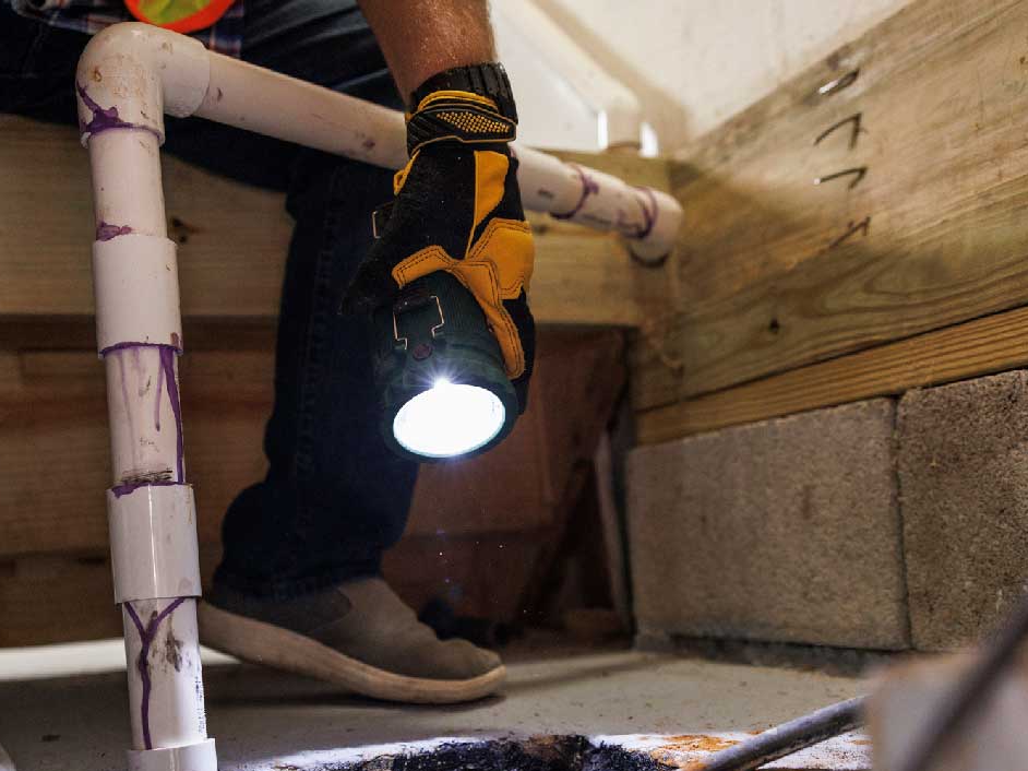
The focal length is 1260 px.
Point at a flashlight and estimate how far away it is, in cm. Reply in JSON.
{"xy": [441, 372], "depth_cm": 87.0}
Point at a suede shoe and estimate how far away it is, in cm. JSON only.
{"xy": [350, 643], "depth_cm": 117.2}
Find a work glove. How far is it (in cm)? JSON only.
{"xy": [458, 212], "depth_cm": 89.2}
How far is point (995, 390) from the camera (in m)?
1.030
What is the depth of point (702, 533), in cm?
143.0
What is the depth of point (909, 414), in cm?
112.0
